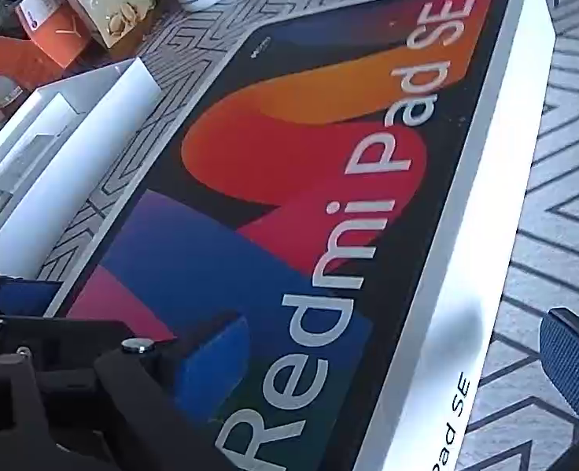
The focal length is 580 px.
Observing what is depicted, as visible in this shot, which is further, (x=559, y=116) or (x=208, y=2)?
(x=208, y=2)

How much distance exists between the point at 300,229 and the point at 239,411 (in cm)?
6.5

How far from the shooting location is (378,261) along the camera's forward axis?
0.167 metres

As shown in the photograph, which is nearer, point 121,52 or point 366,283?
point 366,283

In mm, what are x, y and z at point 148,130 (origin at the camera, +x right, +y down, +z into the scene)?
(-104, -74, 415)

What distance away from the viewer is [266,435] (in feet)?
0.483

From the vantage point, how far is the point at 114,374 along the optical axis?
89 mm

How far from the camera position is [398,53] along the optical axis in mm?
235

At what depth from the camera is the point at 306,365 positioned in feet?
0.510

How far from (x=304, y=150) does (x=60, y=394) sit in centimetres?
15.3

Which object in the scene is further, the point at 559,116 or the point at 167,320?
the point at 559,116

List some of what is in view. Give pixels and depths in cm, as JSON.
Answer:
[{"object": "tablet box", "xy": [355, 193], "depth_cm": 19.1}]

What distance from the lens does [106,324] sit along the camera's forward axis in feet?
0.599

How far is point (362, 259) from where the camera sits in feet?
0.560

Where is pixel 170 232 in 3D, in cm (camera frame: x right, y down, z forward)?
(-4.8, -0.1, 23.2)

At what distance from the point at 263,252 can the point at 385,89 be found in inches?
3.21

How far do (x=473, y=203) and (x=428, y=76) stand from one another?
0.069m

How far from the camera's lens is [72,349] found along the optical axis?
6.91 inches
